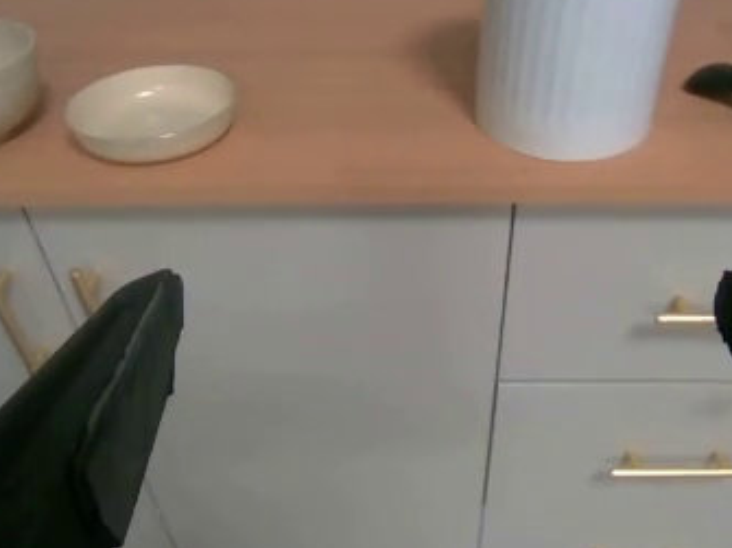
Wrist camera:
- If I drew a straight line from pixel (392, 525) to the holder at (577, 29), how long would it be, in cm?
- approx. 59.2 cm
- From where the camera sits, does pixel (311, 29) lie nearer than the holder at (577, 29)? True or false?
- false
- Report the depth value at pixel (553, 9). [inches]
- approx. 18.0 in
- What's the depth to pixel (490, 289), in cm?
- approx. 57.6 cm
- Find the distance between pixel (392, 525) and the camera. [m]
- approx. 0.827 m
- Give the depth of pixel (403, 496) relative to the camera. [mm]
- approx. 786 mm
